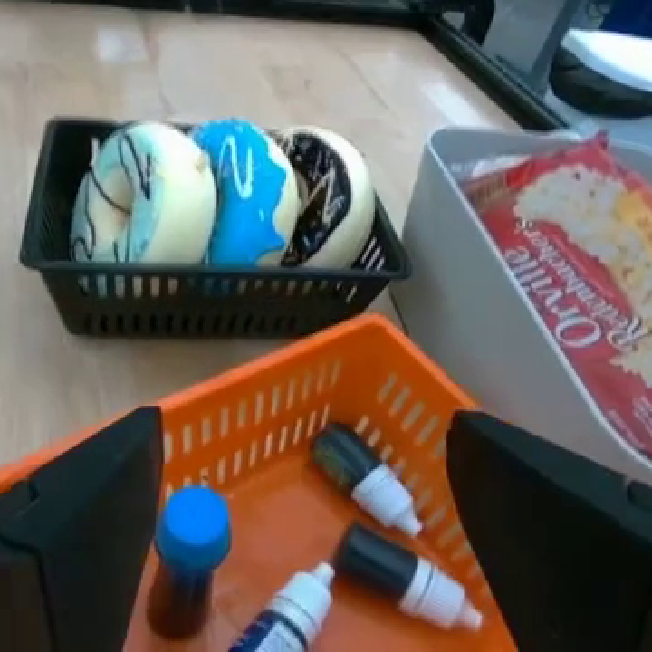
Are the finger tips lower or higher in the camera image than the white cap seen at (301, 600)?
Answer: higher
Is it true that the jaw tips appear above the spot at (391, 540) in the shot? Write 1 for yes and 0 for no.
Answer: 1
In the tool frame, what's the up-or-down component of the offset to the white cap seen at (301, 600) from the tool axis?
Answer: 8 centimetres down
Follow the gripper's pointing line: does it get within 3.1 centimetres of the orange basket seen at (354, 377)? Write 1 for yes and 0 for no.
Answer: 0
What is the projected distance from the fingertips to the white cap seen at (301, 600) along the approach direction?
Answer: 4 centimetres
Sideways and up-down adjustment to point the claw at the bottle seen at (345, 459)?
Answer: 2 centimetres right / 6 centimetres down
